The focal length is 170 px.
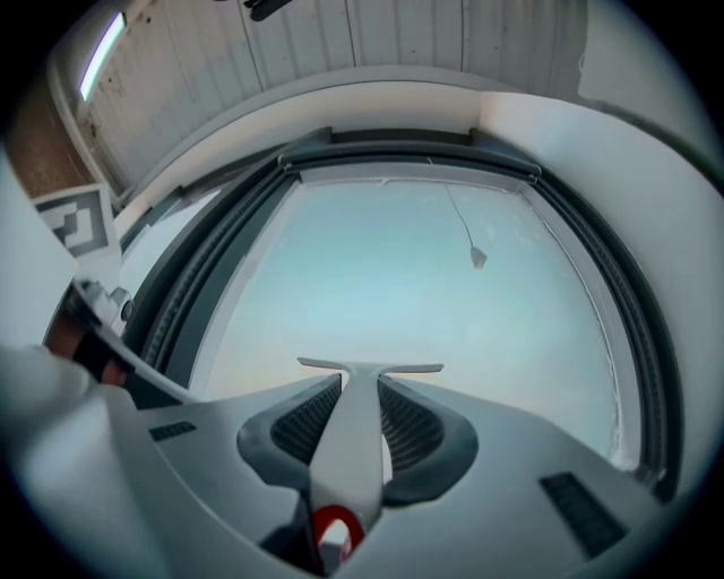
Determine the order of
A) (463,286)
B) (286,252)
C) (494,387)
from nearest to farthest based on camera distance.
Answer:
(494,387), (463,286), (286,252)

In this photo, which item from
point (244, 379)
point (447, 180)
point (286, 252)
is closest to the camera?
point (244, 379)

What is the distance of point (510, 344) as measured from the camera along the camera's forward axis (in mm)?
188

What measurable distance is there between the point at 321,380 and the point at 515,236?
0.46m

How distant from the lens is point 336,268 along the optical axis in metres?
0.29

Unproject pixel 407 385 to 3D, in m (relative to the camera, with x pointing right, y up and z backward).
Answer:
(0.027, -0.054, -0.092)

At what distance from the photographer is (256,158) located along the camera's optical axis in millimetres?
972

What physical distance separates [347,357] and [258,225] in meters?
0.37

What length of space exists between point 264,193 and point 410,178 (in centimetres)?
41.9

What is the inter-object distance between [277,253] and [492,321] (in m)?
0.40

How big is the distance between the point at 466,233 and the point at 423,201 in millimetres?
144

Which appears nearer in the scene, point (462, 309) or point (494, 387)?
point (494, 387)

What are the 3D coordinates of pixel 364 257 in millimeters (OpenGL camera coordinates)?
(7, 64, -302)

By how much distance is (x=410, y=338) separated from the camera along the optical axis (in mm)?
214

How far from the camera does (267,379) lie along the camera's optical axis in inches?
7.86

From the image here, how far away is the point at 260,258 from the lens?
332 mm

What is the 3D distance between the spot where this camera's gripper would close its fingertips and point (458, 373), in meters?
0.13

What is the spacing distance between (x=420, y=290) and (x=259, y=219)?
0.40 m

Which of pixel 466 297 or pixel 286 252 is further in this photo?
pixel 286 252

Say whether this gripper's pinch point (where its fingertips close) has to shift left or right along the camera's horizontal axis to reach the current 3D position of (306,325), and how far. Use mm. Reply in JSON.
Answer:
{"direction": "left", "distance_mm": 72}

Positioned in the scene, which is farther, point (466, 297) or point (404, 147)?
point (404, 147)

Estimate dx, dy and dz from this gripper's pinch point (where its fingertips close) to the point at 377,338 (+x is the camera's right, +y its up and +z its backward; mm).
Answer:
(28, -6, -112)

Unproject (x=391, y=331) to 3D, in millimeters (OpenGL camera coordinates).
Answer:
(41, -51, -222)

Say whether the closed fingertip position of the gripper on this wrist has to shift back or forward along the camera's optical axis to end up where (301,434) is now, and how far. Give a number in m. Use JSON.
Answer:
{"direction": "back", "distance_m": 0.043}

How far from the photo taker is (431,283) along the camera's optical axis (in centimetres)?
25.6

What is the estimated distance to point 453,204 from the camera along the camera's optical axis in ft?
1.23

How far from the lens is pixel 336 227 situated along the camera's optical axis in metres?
0.36
